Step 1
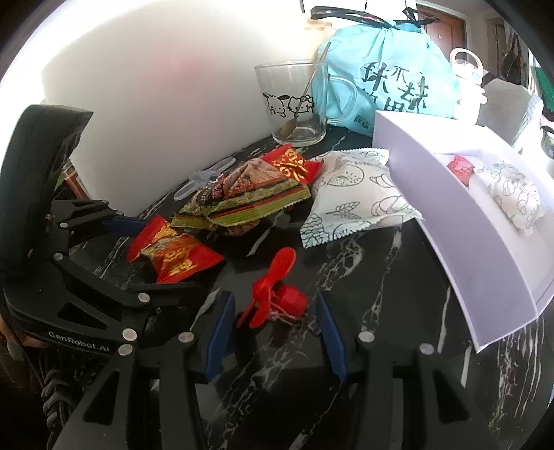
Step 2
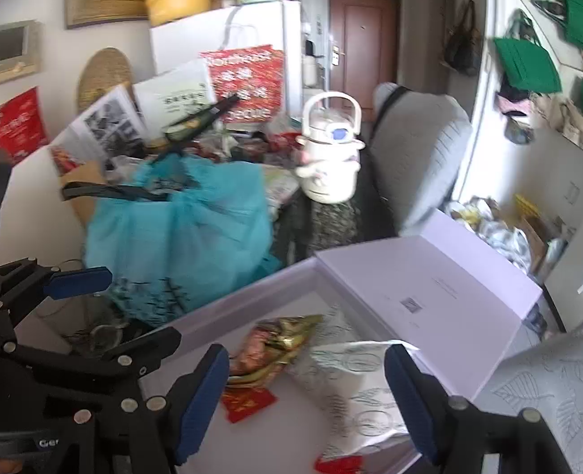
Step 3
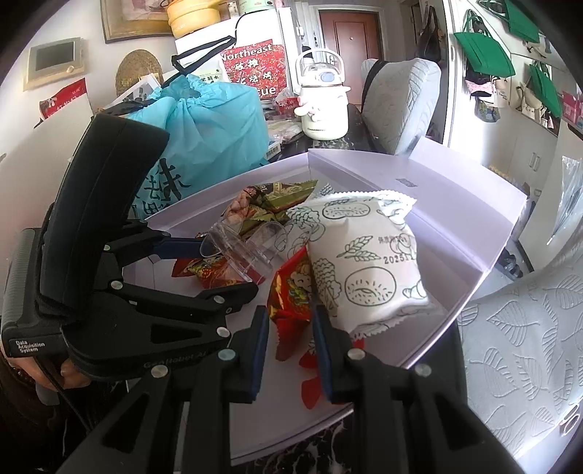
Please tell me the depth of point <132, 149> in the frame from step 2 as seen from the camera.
48 centimeters

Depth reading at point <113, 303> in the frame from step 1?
8 centimeters

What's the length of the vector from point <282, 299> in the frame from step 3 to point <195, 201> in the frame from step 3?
15 centimeters

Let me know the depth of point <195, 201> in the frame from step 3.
21 centimeters

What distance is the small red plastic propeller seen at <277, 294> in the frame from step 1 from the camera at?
12 centimeters

